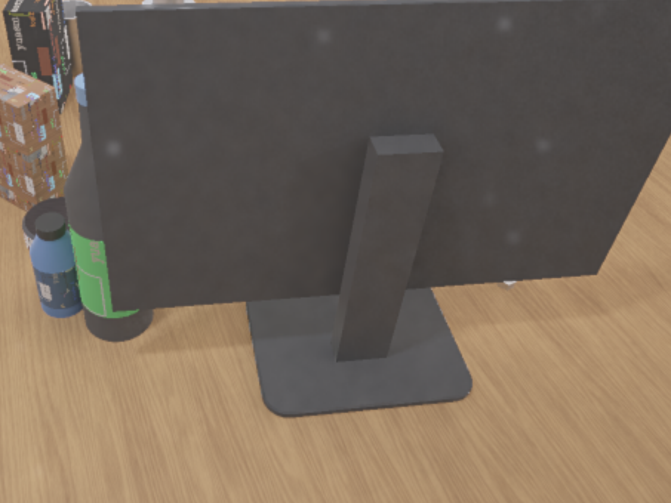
At what distance from the camera does the spot at pixel column 268, row 107 appear?
[a] 329 millimeters
[b] 532 millimeters
=> b
Estimate the distance between the camera and the bottle at column 55, row 267.
[a] 2109 millimeters
[b] 1206 millimeters
[c] 690 millimeters
=> c
Let me know the depth of the box at column 39, row 36.
[a] 512 millimeters
[b] 285 millimeters
[c] 920 millimeters
=> c
How far does the camera sit from the spot at pixel column 418, row 200?
[a] 1058 millimeters
[b] 345 millimeters
[c] 604 millimeters
=> c
Depth to the spot at pixel column 15, row 241, please.
[a] 815 millimeters
[b] 3723 millimeters
[c] 1742 millimeters
[d] 7955 millimeters
=> a
Give me the direct distance from the box at column 39, row 36 to the bottle at column 55, row 267.
[a] 3771 millimeters
[b] 1808 millimeters
[c] 416 millimeters
[d] 867 millimeters
=> c
Calculate the distance from the spot at pixel column 550, row 49 to the spot at pixel column 292, row 330.
[a] 186 millimeters
[b] 385 millimeters
=> b
